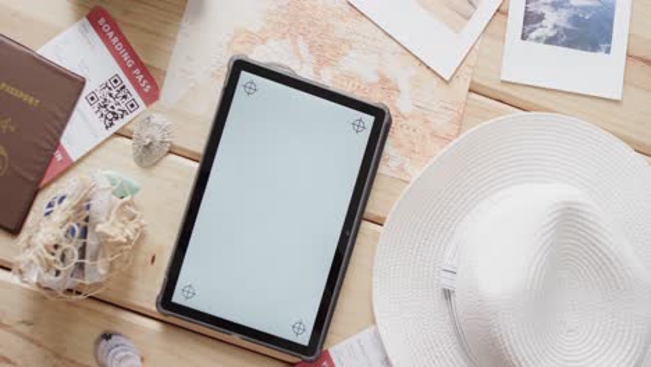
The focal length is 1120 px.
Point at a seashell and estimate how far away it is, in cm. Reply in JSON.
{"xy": [150, 139], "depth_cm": 105.1}
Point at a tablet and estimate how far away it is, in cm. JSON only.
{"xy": [276, 210], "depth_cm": 102.7}
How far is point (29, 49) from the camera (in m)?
1.048
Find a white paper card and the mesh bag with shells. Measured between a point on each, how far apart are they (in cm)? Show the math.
White paper card: pixel (102, 85), depth: about 105.6 cm
Mesh bag with shells: pixel (81, 237), depth: about 98.4 cm
Offset across the image: about 13.9 cm
Depth offset = 105.6 - 98.4 = 7.2 cm
Distance = sqrt(offset across the image^2 + depth offset^2) = sqrt(13.9^2 + 7.2^2) = 15.7 cm
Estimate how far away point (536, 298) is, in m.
0.940
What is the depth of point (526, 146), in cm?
104.7
